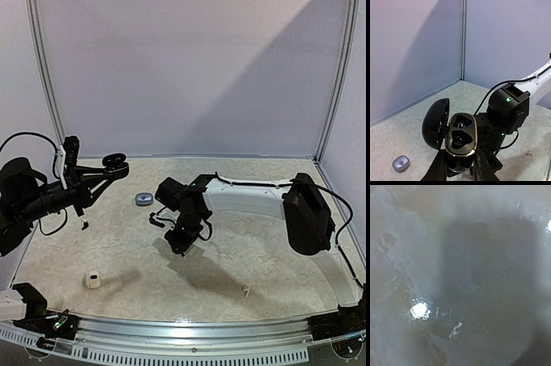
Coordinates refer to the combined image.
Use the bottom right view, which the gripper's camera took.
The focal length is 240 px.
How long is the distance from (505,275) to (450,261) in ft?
0.073

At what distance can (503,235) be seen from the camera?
0.086 meters

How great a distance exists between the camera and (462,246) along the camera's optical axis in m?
0.090

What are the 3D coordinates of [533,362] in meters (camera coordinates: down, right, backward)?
(0.036, 0.029, -0.089)

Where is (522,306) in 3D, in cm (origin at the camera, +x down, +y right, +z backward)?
(1.2, 2.4, -8.7)

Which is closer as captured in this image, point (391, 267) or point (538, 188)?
point (538, 188)

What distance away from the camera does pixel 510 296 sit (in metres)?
0.088

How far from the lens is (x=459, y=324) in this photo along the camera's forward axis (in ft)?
0.311

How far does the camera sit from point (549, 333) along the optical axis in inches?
3.37

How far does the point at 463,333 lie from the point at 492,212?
4.9 centimetres

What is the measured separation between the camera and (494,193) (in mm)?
85

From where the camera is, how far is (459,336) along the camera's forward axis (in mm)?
96

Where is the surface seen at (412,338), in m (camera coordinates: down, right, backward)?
(0.028, -0.022, -0.102)

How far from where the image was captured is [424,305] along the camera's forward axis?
9.8 centimetres

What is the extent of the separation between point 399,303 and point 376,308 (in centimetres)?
1.4

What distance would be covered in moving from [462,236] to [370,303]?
0.177ft

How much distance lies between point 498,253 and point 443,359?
5.2cm

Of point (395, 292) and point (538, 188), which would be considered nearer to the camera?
point (538, 188)

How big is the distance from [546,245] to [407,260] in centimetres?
5.6

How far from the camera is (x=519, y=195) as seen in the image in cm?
8.2
